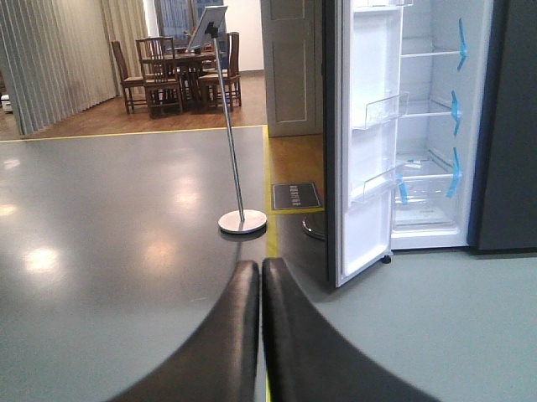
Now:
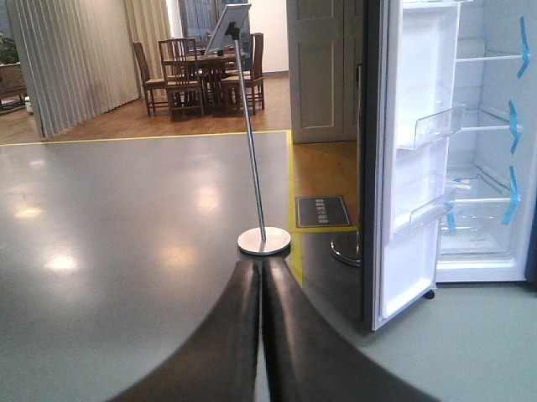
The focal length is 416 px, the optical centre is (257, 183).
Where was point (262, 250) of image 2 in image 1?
[241, 229]
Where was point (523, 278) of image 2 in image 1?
[466, 243]
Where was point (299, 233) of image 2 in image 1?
[274, 214]
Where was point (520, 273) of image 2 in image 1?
[464, 239]
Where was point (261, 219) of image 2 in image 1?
[240, 202]
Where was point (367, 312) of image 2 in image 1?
[331, 272]
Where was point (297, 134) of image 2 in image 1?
[272, 128]
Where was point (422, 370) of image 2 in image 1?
[377, 317]
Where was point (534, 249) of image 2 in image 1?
[474, 217]
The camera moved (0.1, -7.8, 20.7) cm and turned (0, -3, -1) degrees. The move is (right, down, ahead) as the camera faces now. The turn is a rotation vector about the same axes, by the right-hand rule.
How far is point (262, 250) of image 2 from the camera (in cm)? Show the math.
Same point in image 1: (241, 229)
Lens distortion: small
Without the rotation = (241, 229) rotated by (0, 3, 1) degrees = (262, 229)
Shift in y = 229 - 250 = -21 px
Pixels from centre = 229 - 183 = 46 px
Depth = (focal length · move down - pixels from centre · move ahead) / shift = (416 · (-7.8) - 46 · 20.7) / (-21) = (-3244.8 - 952.2) / (-21) = -4197 / (-21) = 199.9 cm
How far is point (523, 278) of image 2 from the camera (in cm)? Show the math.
Same point in image 1: (466, 243)
Lens distortion: small
Without the rotation = (466, 243) rotated by (0, 3, 1) degrees = (493, 249)
Shift in x = 493 - 523 = -30 px
Pixels from centre = 493 - 257 = 236 px
Depth = (focal length · move right - pixels from centre · move ahead) / shift = (416 · 0.1 - 236 · 20.7) / (-30) = (41.6 - 4885.2) / (-30) = -4843.6 / (-30) = 161.5 cm
